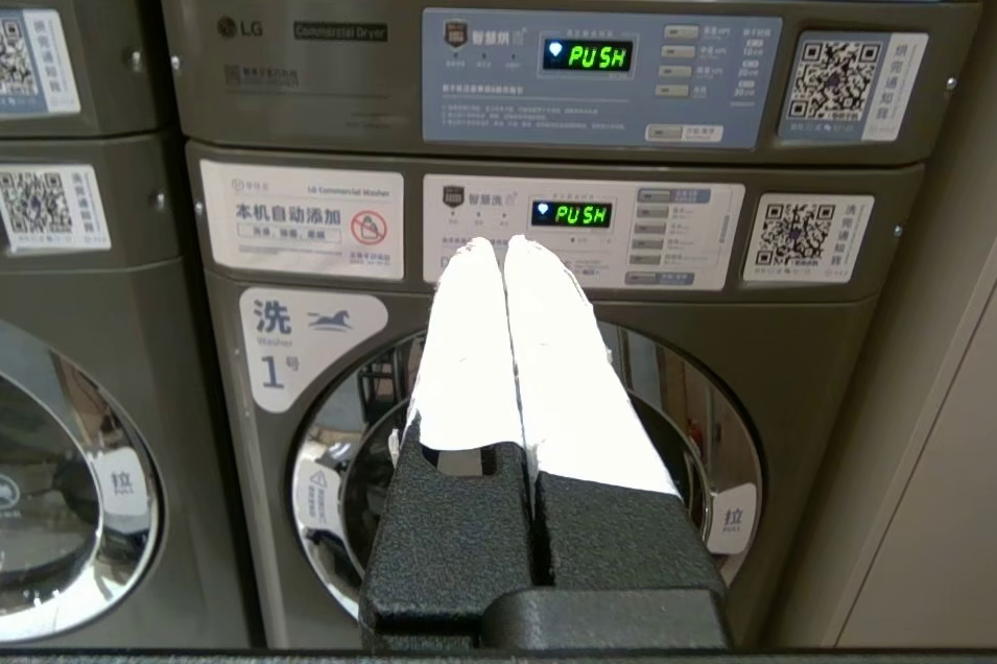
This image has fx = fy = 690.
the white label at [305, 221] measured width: 10.1 centimeters
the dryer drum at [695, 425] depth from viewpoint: 72.0 centimeters
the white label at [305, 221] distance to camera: 62.6 centimeters
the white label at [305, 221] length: 18.4 centimeters
